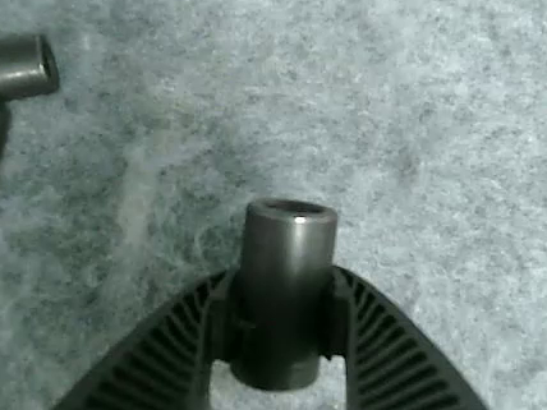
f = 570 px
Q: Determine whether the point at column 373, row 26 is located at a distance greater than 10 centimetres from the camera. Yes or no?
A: Yes
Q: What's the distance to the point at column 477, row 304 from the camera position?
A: 16.4 centimetres
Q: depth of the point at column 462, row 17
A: 19.4 centimetres
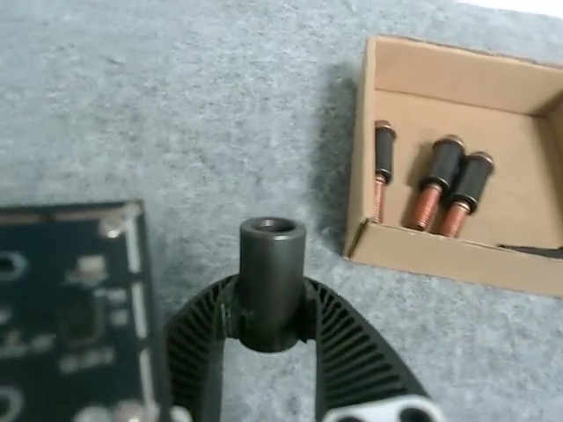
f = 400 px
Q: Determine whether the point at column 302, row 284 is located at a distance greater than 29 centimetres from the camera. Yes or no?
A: No
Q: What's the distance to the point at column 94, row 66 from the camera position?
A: 27.9 centimetres
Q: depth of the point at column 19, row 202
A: 20.5 centimetres
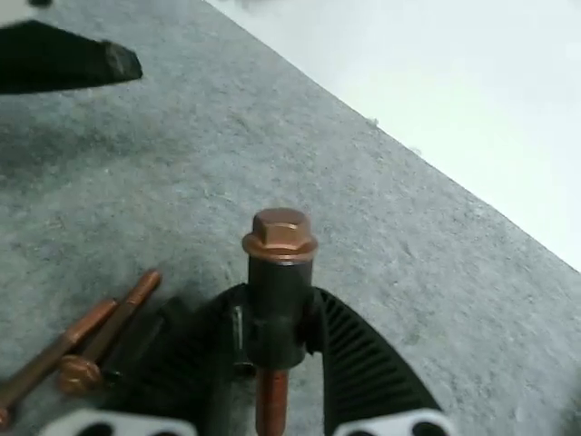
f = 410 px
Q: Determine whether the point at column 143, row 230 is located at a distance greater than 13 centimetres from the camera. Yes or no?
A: Yes
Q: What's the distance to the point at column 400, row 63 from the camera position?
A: 45.9 centimetres
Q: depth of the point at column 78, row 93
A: 32.9 centimetres
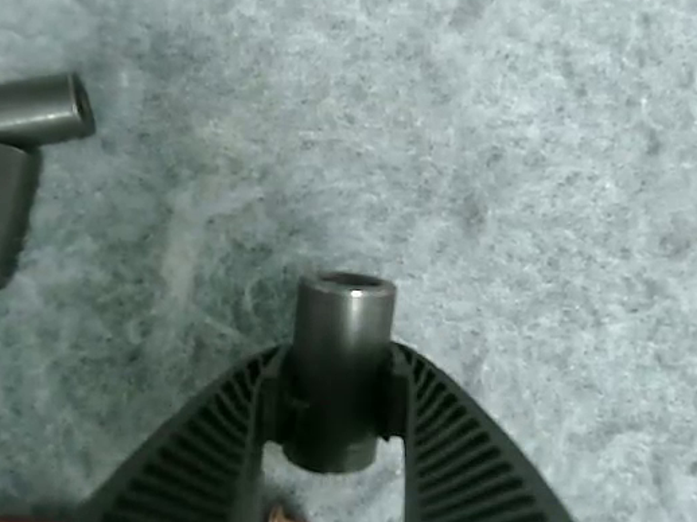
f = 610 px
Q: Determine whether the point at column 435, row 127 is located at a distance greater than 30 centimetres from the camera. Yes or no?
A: No
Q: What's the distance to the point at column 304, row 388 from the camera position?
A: 11.9 centimetres
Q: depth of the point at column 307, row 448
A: 12.0 centimetres
